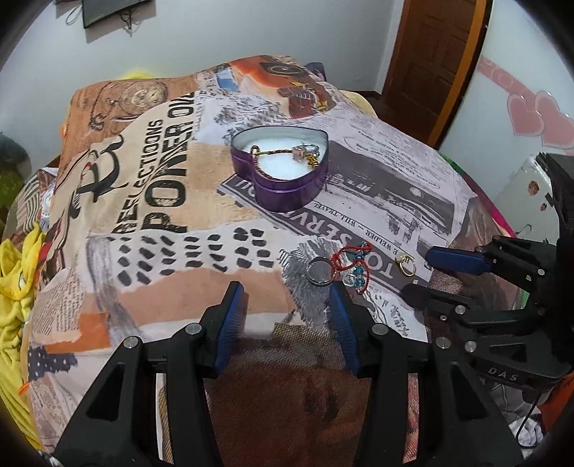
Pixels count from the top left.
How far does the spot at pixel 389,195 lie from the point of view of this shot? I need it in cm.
roughly 20.3 centimeters
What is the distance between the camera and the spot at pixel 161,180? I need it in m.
roughly 0.181 meters
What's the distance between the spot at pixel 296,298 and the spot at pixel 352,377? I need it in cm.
roughly 6.4 centimeters
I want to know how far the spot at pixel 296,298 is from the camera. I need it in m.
roughly 0.143 meters
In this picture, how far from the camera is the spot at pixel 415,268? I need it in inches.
roughly 6.1 inches
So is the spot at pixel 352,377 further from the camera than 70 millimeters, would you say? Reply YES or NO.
YES
